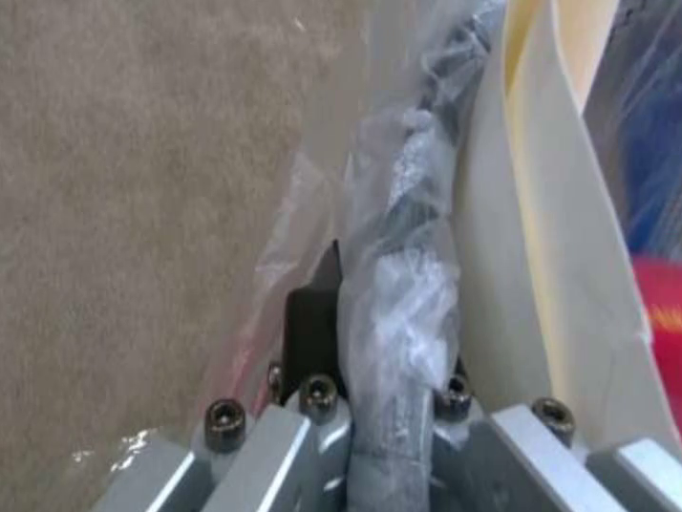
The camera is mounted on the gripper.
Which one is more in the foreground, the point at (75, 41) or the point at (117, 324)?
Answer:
the point at (117, 324)
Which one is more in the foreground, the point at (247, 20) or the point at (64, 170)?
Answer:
the point at (64, 170)
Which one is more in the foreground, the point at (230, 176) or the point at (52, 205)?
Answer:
the point at (52, 205)
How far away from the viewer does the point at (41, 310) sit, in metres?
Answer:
0.414 metres
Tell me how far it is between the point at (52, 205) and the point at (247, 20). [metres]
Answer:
0.362 metres
